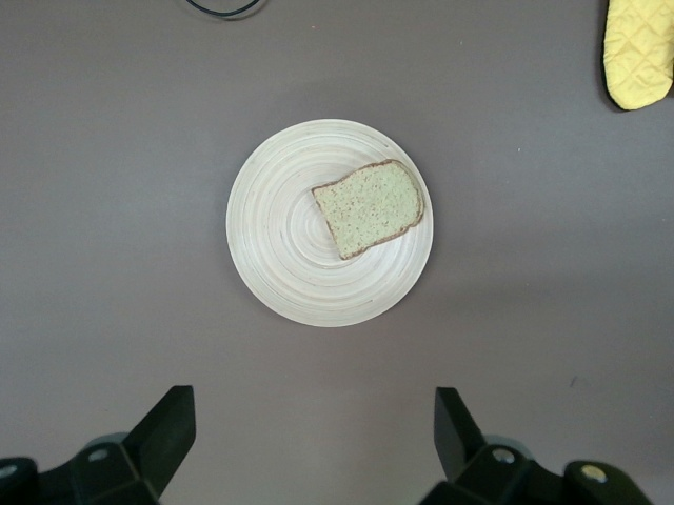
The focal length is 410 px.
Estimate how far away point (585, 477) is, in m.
0.096
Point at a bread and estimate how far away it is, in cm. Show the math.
Pixel: (371, 205)
Endpoints: (328, 224), (418, 186)
Apparent size = √((418 - 328)² + (224 - 186)²) = 98 px
Real size ≈ 14.1 cm
Distance from the camera = focal length · real size / apparent size = 410 · 14.1 / 98 = 59.0 cm
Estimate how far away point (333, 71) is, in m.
0.607
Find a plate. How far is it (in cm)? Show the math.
Pixel: (281, 244)
Endpoints: (329, 119), (329, 326)
Apparent size = 326 - 119 = 207 px
Real size ≈ 30.3 cm
Distance from the camera = focal length · real size / apparent size = 410 · 30.3 / 207 = 60.0 cm
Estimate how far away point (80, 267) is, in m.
0.648
